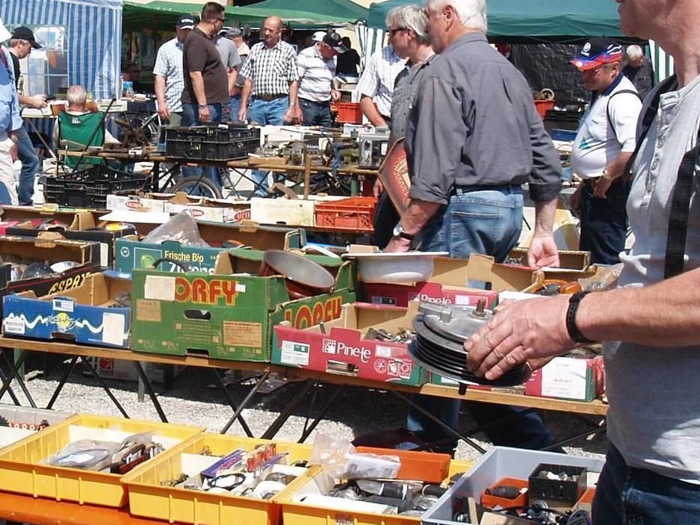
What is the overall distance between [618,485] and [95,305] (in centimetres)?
335

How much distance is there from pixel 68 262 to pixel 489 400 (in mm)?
2397

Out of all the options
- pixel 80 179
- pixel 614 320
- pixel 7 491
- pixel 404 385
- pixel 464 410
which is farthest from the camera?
pixel 80 179

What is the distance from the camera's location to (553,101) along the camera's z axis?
19.3 m

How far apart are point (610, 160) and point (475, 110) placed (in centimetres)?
221

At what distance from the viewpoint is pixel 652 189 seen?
2067 mm

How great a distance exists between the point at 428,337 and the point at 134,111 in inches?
506

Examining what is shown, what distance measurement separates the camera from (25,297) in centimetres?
504

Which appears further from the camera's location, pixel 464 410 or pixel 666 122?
pixel 464 410

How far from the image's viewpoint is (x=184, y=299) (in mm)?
4577

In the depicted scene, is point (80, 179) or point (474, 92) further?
point (80, 179)

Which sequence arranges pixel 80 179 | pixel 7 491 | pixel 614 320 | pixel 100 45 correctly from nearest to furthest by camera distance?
pixel 614 320
pixel 7 491
pixel 80 179
pixel 100 45

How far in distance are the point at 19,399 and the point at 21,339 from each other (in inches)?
75.9

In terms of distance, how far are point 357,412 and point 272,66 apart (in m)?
9.01

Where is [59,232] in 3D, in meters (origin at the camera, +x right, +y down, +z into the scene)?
(-1.51, -0.15, 6.19)

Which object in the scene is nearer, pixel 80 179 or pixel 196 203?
pixel 196 203

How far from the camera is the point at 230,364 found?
4566mm

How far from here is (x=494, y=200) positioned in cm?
515

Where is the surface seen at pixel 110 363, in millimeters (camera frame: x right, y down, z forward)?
(-1492, 630, 7489)

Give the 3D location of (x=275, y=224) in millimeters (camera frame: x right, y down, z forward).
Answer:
(-445, -227, 7158)

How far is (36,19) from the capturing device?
1782 cm

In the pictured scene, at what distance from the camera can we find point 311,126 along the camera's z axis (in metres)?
14.9

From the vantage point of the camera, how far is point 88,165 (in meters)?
13.7
